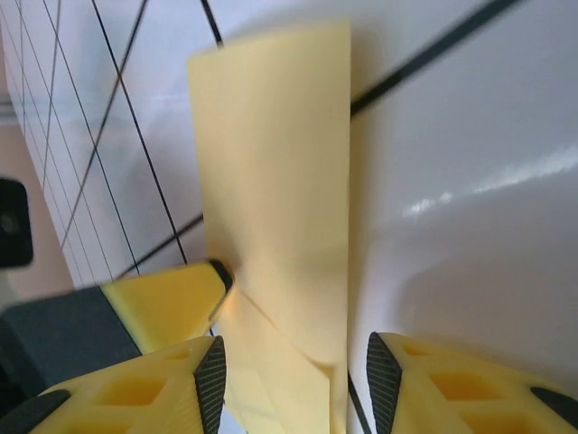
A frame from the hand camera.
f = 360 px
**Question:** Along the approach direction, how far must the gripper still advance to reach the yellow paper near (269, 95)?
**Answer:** 4.9 cm

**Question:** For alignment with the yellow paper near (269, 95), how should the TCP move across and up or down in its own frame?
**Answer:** left by 0.8 cm / up by 5.8 cm

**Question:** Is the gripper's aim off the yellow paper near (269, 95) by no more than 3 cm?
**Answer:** nope

